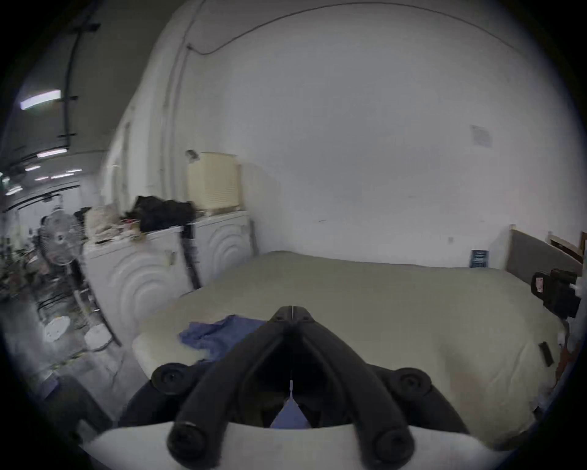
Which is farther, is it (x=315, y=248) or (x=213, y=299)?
(x=315, y=248)

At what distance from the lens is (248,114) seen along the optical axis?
1.326 m

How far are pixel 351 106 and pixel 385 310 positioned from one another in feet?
4.243

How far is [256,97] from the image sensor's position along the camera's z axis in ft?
4.112

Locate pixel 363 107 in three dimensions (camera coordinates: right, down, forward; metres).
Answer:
(0.490, -0.910, 0.948)

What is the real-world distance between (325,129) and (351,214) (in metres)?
0.654

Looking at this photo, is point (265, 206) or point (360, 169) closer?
point (360, 169)

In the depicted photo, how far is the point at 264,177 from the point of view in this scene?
141.0 cm

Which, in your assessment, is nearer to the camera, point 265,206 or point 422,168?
point 422,168

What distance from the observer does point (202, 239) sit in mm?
972

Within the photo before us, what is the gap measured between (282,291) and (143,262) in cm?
70.5

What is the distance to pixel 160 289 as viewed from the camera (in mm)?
693

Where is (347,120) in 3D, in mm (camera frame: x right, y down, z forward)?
(379, -819, 1023)

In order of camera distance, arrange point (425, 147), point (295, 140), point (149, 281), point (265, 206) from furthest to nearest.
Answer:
point (265, 206) > point (295, 140) > point (425, 147) > point (149, 281)

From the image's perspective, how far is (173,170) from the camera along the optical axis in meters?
1.437

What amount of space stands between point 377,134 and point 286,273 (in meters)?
1.106

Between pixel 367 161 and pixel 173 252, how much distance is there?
131.9 cm

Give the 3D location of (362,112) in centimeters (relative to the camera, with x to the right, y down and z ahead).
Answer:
(48.4, -87.2, 96.0)

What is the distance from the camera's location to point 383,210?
107.4 cm

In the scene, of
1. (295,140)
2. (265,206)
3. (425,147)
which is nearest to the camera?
(425,147)

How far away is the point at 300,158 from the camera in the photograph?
1.242 m

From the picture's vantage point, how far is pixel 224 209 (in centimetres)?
131.5

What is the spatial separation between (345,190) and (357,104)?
26.09 inches
